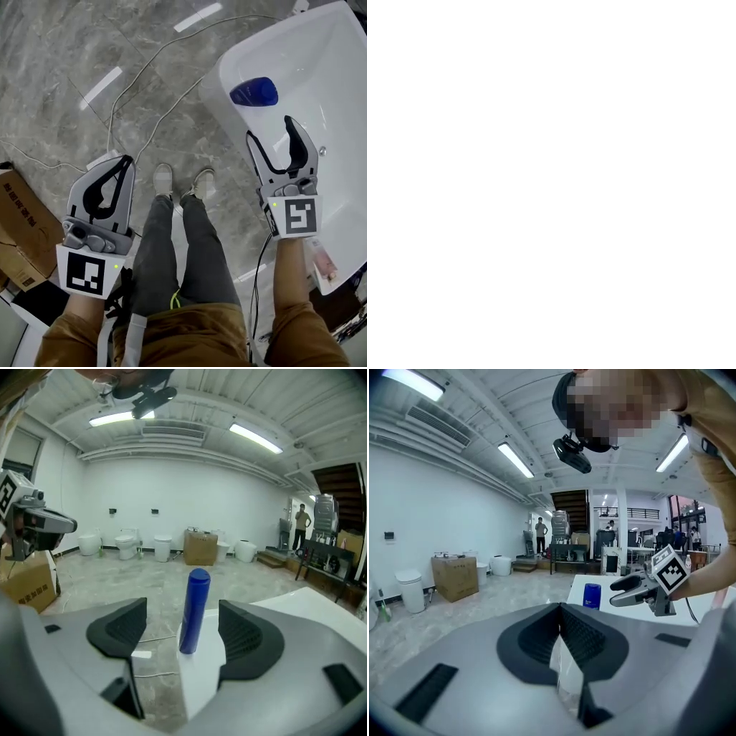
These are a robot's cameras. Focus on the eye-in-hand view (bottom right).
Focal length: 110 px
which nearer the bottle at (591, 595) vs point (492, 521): The bottle at (591, 595).
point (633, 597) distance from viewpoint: 0.20 m.
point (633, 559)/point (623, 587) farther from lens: Point (633, 559).
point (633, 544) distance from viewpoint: 2.72 m.
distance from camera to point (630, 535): 2.75 m.
